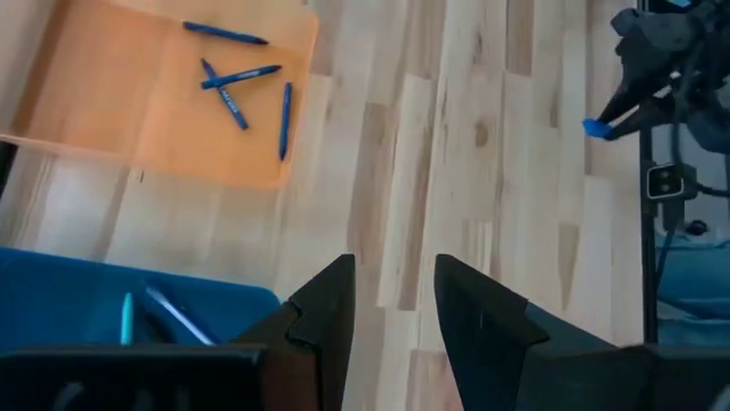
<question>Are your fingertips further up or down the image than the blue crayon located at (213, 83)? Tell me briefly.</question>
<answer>The fingertips are further down in the image.</answer>
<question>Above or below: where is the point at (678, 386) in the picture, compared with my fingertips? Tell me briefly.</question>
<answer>In the picture, the point at (678, 386) is below the fingertips.</answer>
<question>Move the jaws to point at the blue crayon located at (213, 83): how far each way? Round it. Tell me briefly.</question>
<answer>17 cm to the left and 5 cm up, roughly.</answer>
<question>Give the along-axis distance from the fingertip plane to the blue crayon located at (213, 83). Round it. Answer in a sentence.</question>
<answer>I'd say 31 cm.</answer>
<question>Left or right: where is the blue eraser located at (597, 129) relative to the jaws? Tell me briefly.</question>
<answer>Should be right.</answer>
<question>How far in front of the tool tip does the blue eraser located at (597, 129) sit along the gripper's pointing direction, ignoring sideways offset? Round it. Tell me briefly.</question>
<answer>Looks like 35 cm.</answer>
